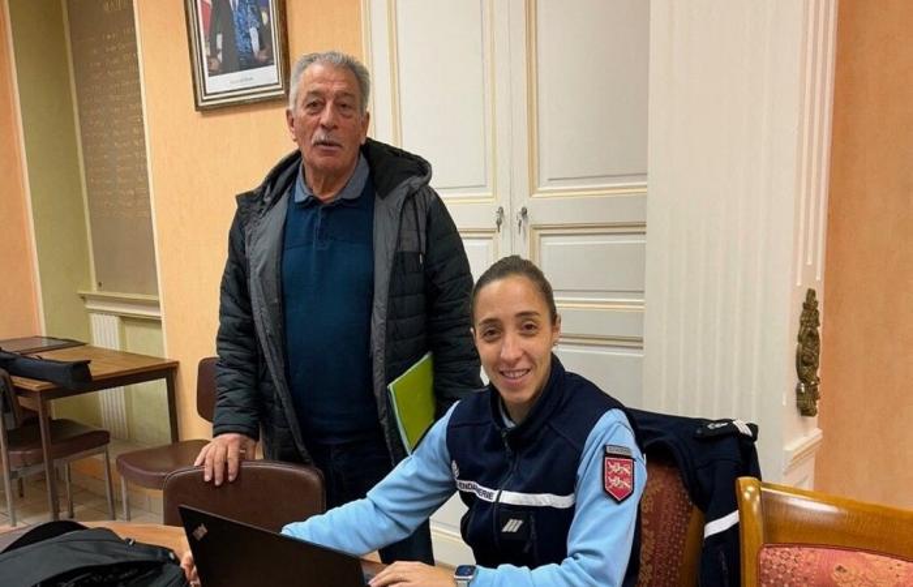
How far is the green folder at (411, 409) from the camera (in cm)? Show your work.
Edges: (429, 352), (407, 454)
Actual size ≈ 21.9 cm
Size in pixels = √((429 - 407)² + (454 - 352)²) = 104 px
Focal length ≈ 720 px
Distance from the camera = focal length × actual size / size in pixels = 720 × 21.9 / 104 = 151.6 cm
